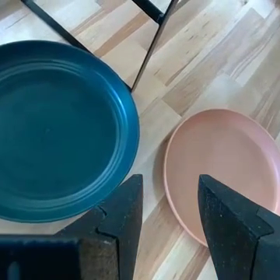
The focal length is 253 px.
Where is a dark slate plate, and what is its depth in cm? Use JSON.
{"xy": [32, 129], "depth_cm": 27.4}
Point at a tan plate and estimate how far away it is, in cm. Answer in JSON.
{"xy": [228, 167], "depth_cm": 34.7}
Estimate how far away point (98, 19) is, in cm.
35.5
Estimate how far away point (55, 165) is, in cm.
26.9
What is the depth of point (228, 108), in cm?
38.0
